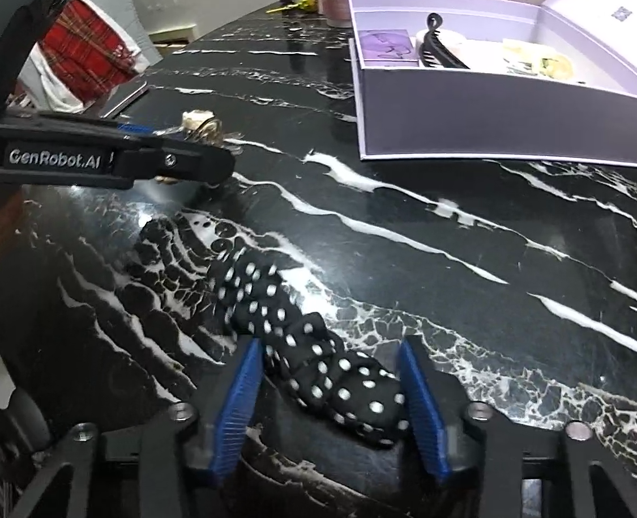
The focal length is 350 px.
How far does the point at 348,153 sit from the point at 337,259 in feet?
0.257

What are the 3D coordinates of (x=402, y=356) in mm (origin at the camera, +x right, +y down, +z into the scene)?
(28, 33, 113)

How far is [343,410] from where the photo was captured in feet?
0.350

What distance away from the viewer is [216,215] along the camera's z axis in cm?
18.6

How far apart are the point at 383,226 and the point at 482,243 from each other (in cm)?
4.9

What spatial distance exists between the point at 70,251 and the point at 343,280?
0.179 m

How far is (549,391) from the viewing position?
0.355 feet

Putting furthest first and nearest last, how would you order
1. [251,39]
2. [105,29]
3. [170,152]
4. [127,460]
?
1. [105,29]
2. [251,39]
3. [170,152]
4. [127,460]

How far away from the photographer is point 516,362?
4.65 inches

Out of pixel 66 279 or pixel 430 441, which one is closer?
pixel 430 441

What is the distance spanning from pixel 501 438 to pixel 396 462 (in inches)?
2.08

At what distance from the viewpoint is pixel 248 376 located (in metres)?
0.100

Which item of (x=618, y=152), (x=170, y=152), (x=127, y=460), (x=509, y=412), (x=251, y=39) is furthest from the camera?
(x=251, y=39)

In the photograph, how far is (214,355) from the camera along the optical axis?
13.7 cm

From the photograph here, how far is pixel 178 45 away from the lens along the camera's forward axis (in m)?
0.898

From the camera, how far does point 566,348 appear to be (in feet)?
0.382

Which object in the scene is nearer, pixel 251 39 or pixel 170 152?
pixel 170 152

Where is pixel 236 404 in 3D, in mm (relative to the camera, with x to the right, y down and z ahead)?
(-22, 39, 87)

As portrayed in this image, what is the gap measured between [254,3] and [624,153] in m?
0.868

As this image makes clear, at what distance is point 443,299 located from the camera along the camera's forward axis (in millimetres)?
140

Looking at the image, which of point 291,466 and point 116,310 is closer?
point 291,466

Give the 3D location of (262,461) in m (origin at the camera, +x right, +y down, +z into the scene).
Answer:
(-0.021, 0.073, 0.110)

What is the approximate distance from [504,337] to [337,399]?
73 millimetres
